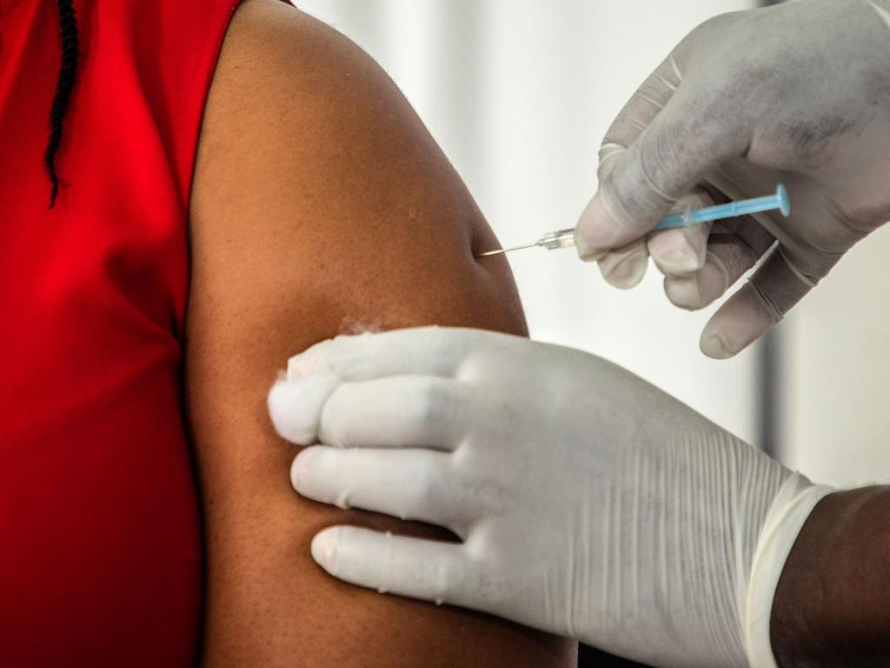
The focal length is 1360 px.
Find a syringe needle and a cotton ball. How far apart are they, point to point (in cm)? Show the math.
Syringe needle: at (507, 250), depth ≈ 40.2 cm
Cotton ball: at (300, 406), depth ≈ 36.6 cm
Difference across the image ≈ 7.2 cm
Depth difference = 40.2 - 36.6 = 3.6 cm
Straight-line distance = √(difference across the image² + depth difference²) = √(7.2² + 3.6²) = 8.0 cm
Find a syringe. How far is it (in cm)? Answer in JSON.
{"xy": [676, 218], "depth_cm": 42.1}
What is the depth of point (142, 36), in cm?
39.1
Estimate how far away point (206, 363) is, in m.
0.370
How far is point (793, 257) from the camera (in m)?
0.476
